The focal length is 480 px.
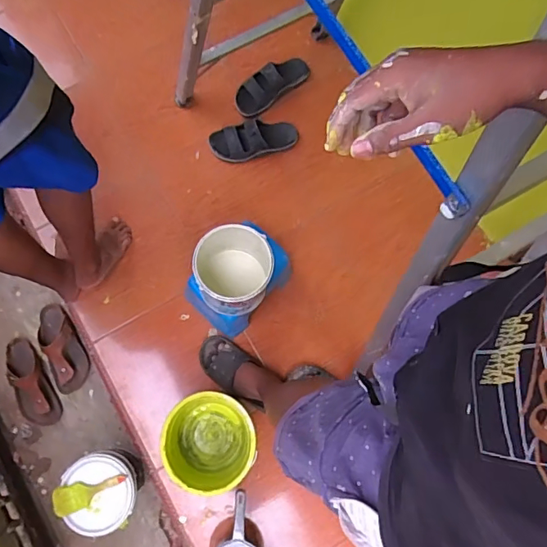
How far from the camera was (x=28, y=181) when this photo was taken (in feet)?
2.746

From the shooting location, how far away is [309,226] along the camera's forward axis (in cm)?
161.8

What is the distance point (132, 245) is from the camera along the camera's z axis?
1542mm

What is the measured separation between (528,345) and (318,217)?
1338mm

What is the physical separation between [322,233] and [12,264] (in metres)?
0.935

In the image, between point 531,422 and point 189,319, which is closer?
point 531,422

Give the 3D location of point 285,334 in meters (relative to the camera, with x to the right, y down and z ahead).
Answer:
(0.032, 0.184, 1.480)

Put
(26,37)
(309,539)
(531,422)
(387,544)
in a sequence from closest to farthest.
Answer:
(531,422)
(387,544)
(309,539)
(26,37)

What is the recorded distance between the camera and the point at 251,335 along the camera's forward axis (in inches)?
57.09

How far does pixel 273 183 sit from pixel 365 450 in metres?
1.186

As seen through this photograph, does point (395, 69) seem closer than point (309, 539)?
Yes

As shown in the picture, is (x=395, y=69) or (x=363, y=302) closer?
(x=395, y=69)

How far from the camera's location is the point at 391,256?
5.408 feet

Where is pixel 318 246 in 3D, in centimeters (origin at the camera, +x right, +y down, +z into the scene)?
(14.2, -8.8, 160.9)

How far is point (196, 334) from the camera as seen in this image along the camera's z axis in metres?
1.465

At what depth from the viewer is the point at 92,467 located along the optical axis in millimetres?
1197

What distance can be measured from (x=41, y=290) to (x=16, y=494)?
1.939ft

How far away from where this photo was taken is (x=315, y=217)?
161.7 cm

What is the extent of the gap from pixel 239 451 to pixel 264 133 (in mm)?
991

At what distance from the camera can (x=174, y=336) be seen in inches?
56.90

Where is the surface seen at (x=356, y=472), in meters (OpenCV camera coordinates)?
(0.090, 0.220, 0.547)

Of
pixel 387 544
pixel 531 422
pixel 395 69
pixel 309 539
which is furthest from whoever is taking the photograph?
pixel 309 539

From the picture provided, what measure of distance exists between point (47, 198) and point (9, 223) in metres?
0.110
